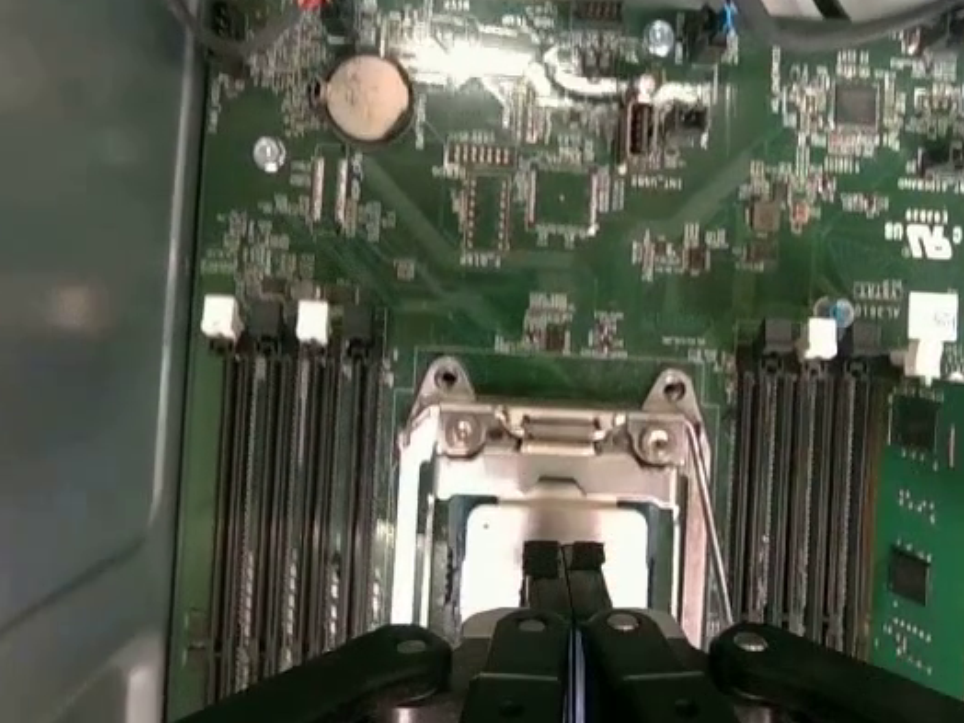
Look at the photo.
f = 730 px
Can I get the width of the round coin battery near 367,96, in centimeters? Somewhere near 2.2 cm.
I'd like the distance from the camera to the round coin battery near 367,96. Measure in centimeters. The depth is 17.3 cm.
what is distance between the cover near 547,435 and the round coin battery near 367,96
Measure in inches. 3.6 in
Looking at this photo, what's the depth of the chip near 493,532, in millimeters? Maybe 168 mm.
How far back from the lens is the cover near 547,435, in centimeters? Roughly 17.3 cm from the viewpoint.
